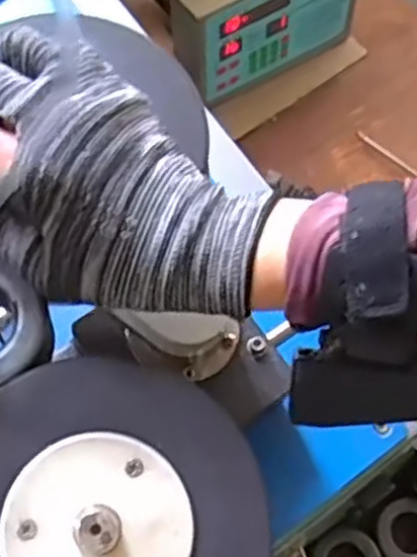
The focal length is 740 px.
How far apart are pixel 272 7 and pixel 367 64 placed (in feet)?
0.580

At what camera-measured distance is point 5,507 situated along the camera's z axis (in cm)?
27.5

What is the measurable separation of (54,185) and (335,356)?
12.8 centimetres

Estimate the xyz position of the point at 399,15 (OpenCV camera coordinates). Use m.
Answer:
(0.242, -0.333, 0.942)

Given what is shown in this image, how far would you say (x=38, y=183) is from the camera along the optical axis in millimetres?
264

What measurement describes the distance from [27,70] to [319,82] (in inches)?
27.03

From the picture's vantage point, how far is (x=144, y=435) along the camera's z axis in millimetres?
291

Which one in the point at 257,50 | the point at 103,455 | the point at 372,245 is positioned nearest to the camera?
the point at 372,245

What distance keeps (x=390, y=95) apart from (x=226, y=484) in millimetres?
711

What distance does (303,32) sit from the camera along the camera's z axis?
878mm

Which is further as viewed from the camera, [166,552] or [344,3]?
[344,3]

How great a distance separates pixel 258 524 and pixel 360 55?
2.526 ft

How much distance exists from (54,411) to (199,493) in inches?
2.57

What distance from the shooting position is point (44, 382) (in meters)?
0.297

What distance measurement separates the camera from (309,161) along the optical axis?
2.846 feet

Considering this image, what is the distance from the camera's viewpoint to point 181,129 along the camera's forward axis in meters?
0.352

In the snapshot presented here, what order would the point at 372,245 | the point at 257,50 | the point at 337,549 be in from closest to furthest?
the point at 372,245
the point at 337,549
the point at 257,50

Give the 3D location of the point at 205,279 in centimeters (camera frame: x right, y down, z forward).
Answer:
(-0.1, 0.0, 28.2)

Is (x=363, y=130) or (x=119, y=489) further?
(x=363, y=130)

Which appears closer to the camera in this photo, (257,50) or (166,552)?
(166,552)

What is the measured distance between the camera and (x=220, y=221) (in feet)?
0.941

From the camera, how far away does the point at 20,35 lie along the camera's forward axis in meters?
0.291

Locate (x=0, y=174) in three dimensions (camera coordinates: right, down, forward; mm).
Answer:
(-76, -38, 268)
